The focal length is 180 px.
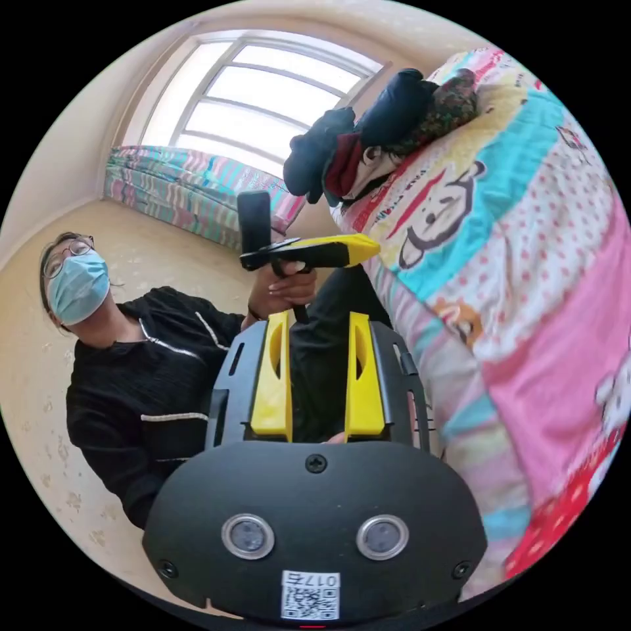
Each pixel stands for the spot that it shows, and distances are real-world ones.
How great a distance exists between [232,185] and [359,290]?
4.729ft

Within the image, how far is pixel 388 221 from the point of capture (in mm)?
333

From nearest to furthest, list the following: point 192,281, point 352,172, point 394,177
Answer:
point 394,177, point 352,172, point 192,281

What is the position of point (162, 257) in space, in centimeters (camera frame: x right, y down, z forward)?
(-114.8, -47.5, 104.4)

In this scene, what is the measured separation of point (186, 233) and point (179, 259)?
487mm

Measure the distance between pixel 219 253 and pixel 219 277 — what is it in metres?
0.351

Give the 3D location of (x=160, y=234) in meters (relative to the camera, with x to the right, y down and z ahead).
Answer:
(-1.386, -0.768, 1.173)

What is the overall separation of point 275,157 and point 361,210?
1.438 m

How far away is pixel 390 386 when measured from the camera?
0.234ft

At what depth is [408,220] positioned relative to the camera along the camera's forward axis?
0.268m

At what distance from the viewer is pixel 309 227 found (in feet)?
4.887

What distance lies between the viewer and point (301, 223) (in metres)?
1.460

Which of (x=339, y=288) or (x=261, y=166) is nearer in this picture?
(x=339, y=288)

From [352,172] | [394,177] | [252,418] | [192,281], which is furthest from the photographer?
[192,281]

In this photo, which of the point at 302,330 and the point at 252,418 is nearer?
the point at 252,418

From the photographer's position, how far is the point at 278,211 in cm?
129.3

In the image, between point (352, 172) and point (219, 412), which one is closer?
point (219, 412)

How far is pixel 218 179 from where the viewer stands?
1.098 metres

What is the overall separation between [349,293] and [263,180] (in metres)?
1.357

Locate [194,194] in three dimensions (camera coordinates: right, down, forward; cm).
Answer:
(-96.1, -99.3, 105.9)

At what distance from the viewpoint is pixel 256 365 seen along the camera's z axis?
0.080 meters

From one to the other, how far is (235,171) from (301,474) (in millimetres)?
1740

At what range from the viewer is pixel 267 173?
1.173m
